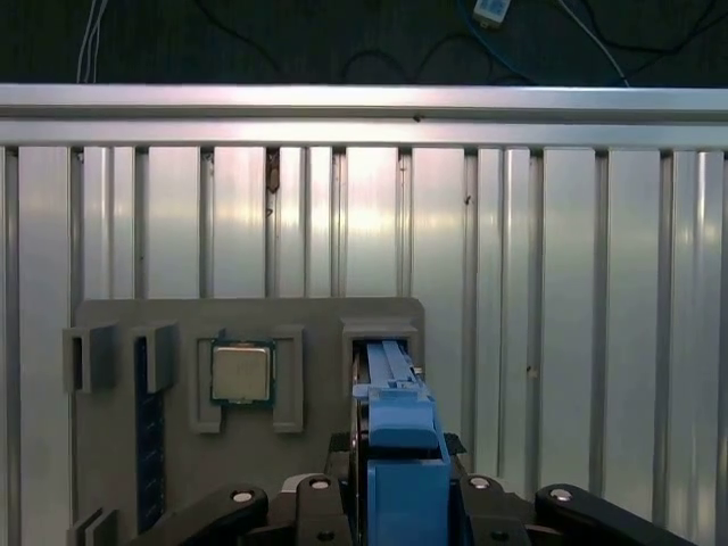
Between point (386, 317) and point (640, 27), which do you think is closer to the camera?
point (386, 317)

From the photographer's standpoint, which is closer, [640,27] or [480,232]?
[480,232]

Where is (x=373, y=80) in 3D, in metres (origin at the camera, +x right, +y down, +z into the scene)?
(0.029, -0.492, 1.107)

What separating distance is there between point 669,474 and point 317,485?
268 mm

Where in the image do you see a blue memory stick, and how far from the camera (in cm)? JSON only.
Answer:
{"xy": [142, 432], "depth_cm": 24.3}

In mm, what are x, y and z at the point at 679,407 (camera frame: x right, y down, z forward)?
(196, 79, 276)

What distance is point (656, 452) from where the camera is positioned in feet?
0.91

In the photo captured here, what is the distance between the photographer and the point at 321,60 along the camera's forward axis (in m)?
1.11

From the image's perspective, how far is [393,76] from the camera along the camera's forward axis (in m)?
1.11

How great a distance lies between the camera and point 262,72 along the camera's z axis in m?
1.11

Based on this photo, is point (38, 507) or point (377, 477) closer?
point (377, 477)

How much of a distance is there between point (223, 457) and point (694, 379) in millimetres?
291

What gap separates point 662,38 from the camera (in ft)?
3.65

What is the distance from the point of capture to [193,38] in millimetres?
1105

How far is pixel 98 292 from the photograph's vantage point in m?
0.27

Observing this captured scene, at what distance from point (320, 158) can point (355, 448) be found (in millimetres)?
184

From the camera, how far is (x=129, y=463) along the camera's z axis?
0.27 meters

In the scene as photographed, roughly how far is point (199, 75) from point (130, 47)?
0.19 m

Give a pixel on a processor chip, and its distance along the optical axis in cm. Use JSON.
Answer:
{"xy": [241, 372], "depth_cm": 25.3}

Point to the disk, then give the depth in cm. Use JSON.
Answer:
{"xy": [398, 438], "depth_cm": 12.1}
